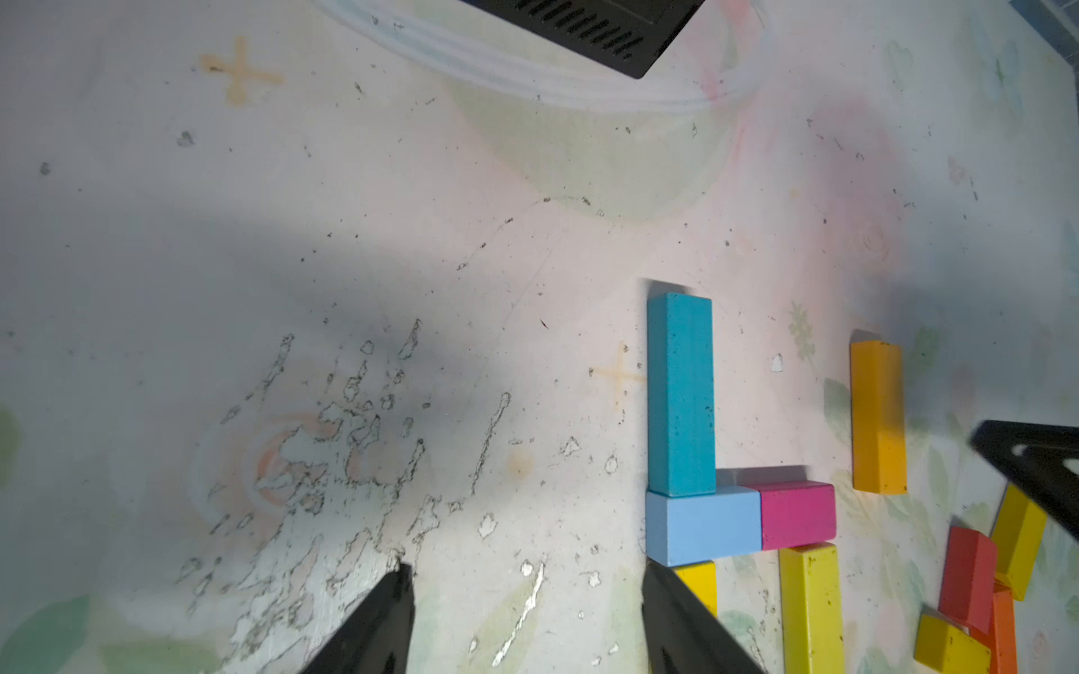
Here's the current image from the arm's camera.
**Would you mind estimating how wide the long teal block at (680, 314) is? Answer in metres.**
0.031m

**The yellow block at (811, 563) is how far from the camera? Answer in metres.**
0.200m

